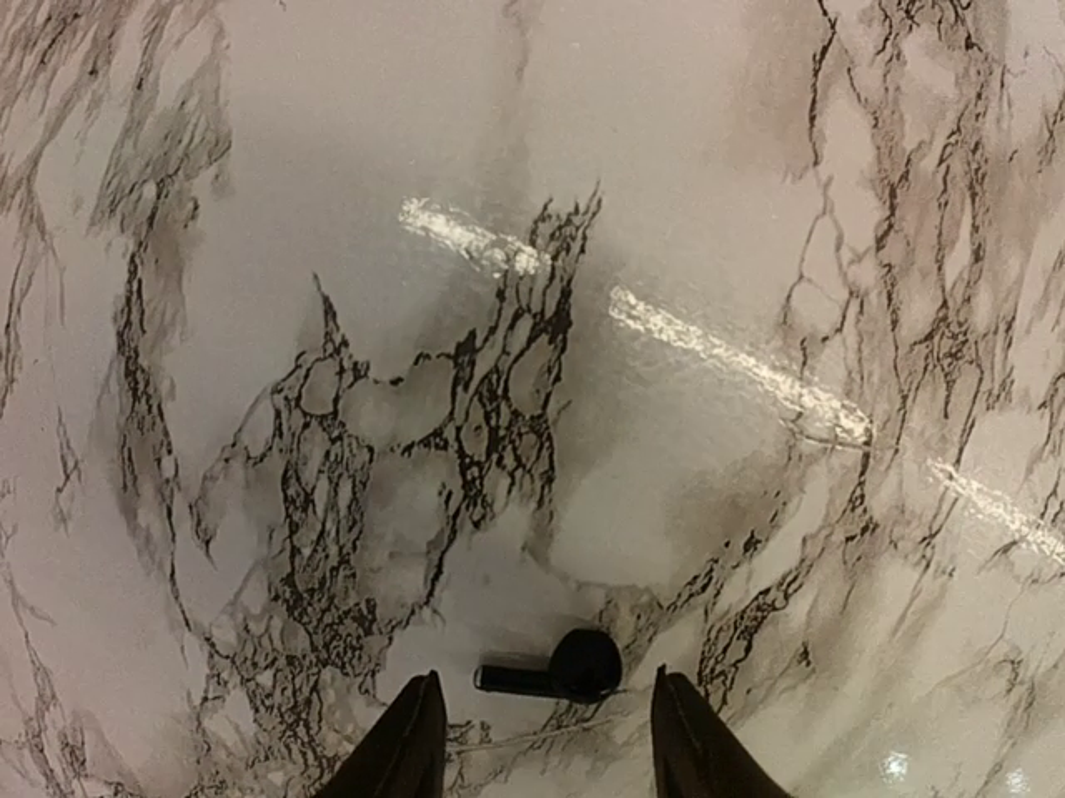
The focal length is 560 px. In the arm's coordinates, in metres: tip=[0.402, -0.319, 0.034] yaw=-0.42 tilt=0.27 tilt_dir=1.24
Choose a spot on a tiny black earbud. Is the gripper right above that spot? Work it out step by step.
Tiny black earbud: pixel (583, 674)
Going straight down, the gripper lands at: (550, 643)
Gap right in the picture ≈ 0.007 m
Gap up in the picture ≈ -0.007 m
Picture right, in the arm's axes = (cos(yaw), sin(yaw)) = (cos(-0.42), sin(-0.42)) = (0.913, -0.408)
Picture up, in the arm's axes = (-sin(yaw), cos(yaw)) = (0.408, 0.913)
Move = gap right · picture right + gap up · picture up = 0.007 · (0.913, -0.408) + (-0.007) · (0.408, 0.913) = (0.004, -0.009) m
New position = tip + move = (0.402, -0.319) + (0.004, -0.009) = (0.406, -0.328) m
Distance to move = √(0.004² + (-0.009)²) = 0.010 m
Lined up (within 0.02 m)? 0.010 < 0.02, so yes
